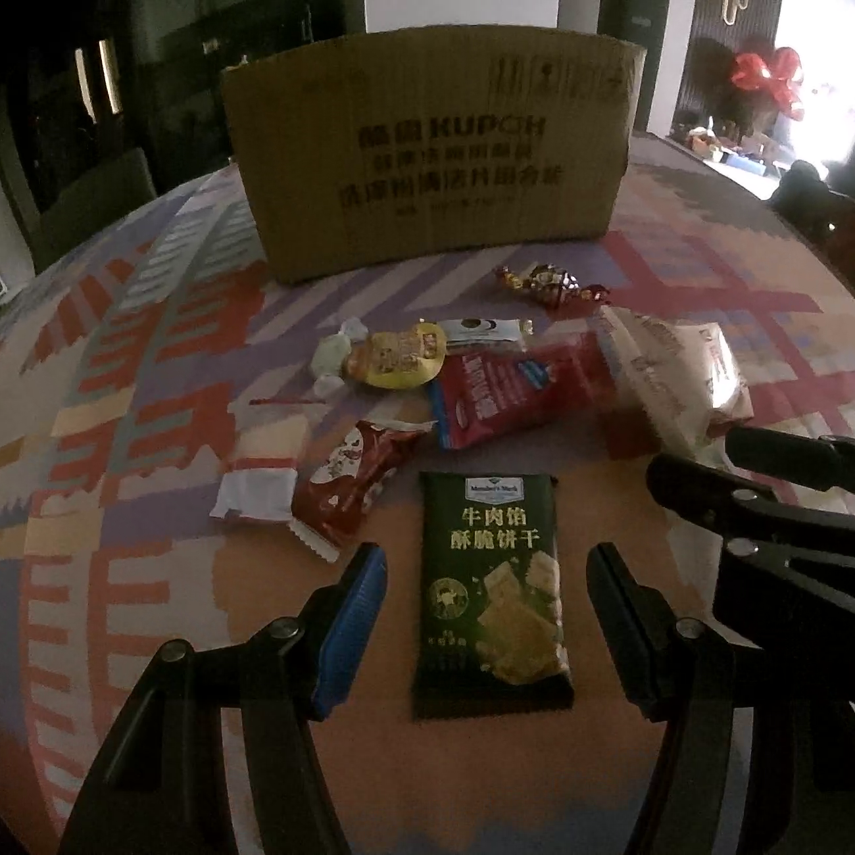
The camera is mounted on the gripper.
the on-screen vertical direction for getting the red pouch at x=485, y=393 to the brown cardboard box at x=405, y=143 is up
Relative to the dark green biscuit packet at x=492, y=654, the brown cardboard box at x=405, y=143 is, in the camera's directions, 1.8 inches to the left, 8.9 inches up and 1.9 inches forward.
